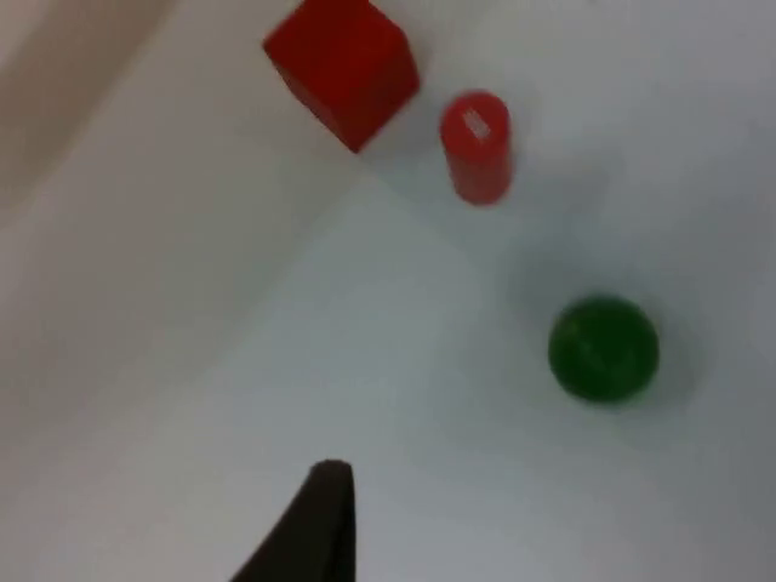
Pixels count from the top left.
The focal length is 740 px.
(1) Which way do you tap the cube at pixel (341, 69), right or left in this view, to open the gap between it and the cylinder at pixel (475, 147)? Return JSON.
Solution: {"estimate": "left"}
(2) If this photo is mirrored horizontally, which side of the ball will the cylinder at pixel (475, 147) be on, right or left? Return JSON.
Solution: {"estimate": "right"}
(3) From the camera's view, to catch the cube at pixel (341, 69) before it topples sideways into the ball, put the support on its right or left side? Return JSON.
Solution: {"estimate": "right"}
